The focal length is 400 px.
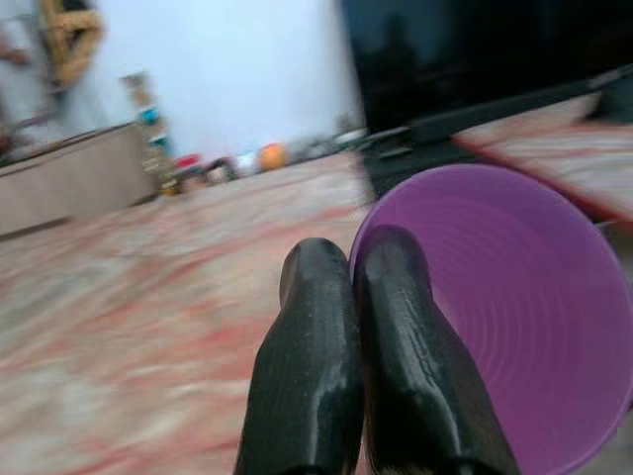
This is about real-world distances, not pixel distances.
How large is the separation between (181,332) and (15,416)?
0.142m

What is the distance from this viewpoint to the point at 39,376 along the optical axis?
37.1 centimetres

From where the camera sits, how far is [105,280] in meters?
0.546

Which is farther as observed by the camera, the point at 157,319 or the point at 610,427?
the point at 157,319

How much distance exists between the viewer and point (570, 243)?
0.355 feet

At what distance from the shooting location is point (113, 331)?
0.410 meters

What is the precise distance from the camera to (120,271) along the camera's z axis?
563 mm

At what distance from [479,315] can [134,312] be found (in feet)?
1.313

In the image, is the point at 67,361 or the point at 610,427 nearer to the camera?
the point at 610,427

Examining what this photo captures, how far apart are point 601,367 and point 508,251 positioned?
4.0cm

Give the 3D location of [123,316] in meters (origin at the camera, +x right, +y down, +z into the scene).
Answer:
(-0.213, 0.088, 0.433)

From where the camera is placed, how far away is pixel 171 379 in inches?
12.42

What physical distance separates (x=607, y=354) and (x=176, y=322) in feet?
1.213

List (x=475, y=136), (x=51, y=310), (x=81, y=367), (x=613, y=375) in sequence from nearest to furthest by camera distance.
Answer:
(x=613, y=375) < (x=81, y=367) < (x=51, y=310) < (x=475, y=136)

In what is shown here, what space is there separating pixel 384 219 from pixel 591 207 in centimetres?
38.7

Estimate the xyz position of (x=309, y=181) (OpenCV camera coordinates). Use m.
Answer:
(-0.018, -0.103, 0.762)

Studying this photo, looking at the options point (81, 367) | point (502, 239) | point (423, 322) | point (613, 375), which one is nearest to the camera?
point (423, 322)

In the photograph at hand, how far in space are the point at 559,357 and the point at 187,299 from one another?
1.272 ft

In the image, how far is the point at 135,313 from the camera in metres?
0.434

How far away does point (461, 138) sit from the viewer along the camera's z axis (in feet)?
2.799

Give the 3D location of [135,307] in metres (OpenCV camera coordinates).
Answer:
(-0.206, 0.080, 0.446)

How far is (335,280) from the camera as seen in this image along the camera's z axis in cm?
7.5

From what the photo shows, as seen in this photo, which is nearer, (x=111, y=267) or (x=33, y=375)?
(x=33, y=375)
